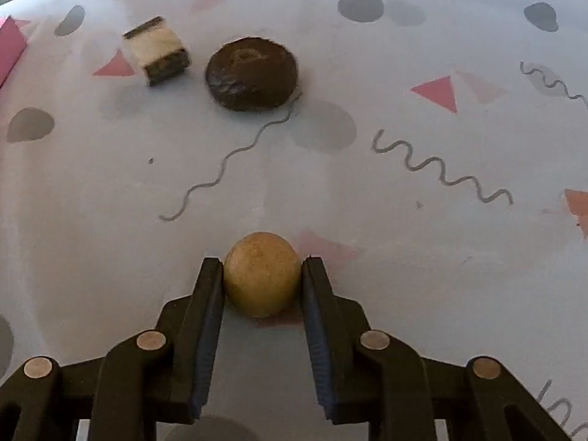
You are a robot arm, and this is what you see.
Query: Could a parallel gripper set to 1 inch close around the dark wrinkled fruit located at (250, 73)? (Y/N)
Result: N
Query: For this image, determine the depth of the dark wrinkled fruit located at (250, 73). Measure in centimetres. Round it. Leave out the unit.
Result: 16
